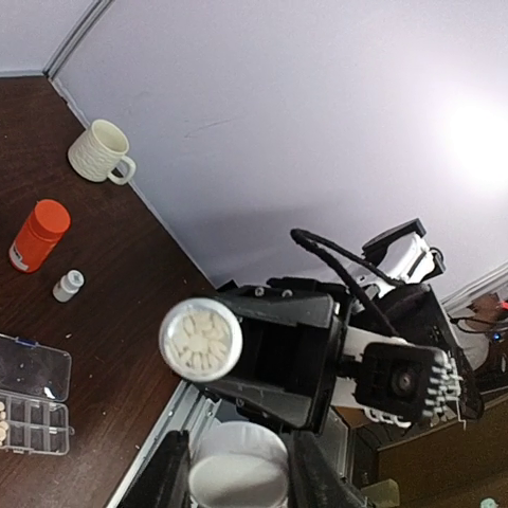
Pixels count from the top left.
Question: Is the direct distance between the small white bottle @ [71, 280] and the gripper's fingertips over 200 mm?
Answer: yes

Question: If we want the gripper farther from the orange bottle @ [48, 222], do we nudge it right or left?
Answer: right

